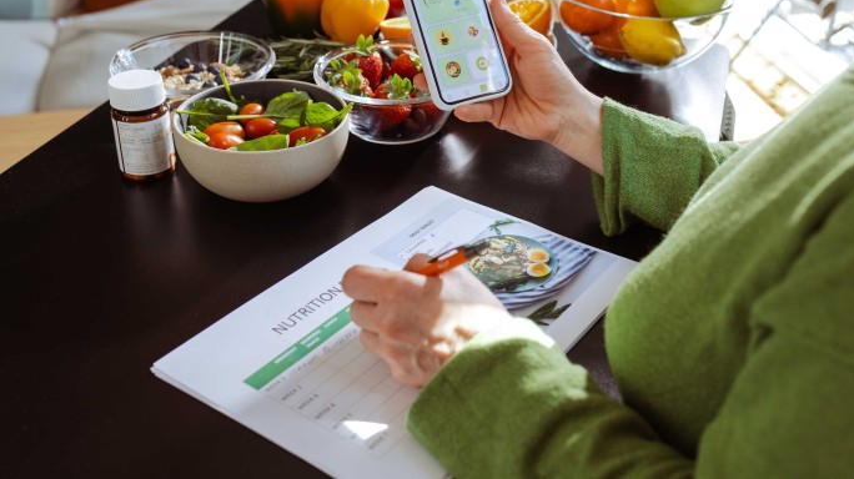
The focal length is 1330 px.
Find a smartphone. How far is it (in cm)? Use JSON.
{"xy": [451, 20], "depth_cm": 118.1}
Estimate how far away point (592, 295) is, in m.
1.03
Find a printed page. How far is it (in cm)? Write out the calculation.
Position in the image: (325, 352)
Edges: (212, 404), (632, 262)
Size in the image = sqrt((632 - 212)^2 + (404 - 262)^2) = 443 px
Physical size ≈ 32.9 cm
Depth = focal length * physical size / size in the image = 1330 * 32.9 / 443 = 98.8 cm
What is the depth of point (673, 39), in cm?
136.9
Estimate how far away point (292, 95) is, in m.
1.19
